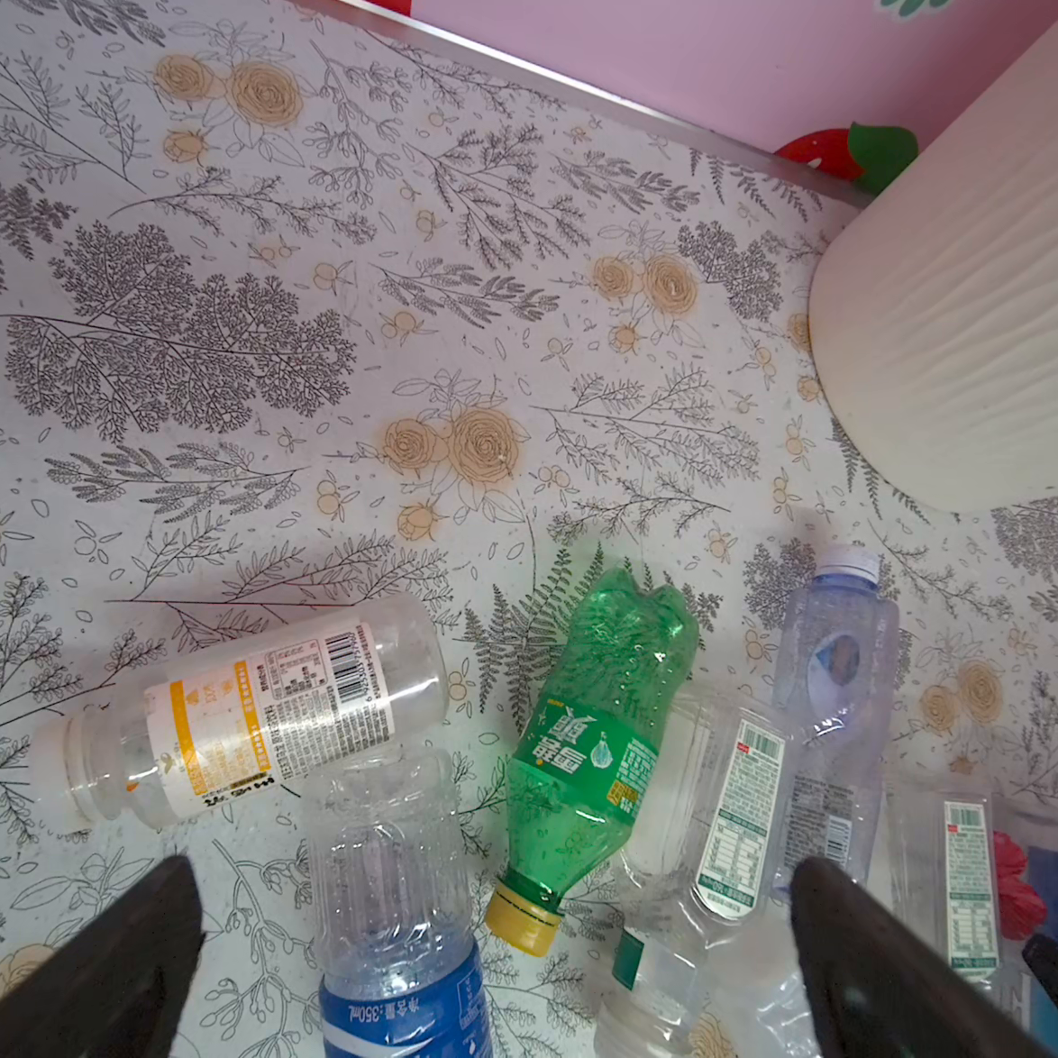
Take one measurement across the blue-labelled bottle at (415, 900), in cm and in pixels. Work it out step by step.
Real size ≈ 6.0 cm
Edges: (315, 910), (471, 895)
Size in the image = √((471 − 315)² + (910 − 895)²) = 157 px
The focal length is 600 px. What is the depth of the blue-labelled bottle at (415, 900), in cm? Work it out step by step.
Depth = focal length × real size ÷ size in the image = 600 × 6.0 ÷ 157 = 22.9 cm
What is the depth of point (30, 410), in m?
0.28
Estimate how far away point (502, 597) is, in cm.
32.2
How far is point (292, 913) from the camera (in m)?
0.27
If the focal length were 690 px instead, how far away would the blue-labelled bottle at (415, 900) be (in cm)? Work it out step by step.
Depth = focal length × real size ÷ size in the image = 690 × 6.0 ÷ 157 = 26.4 cm
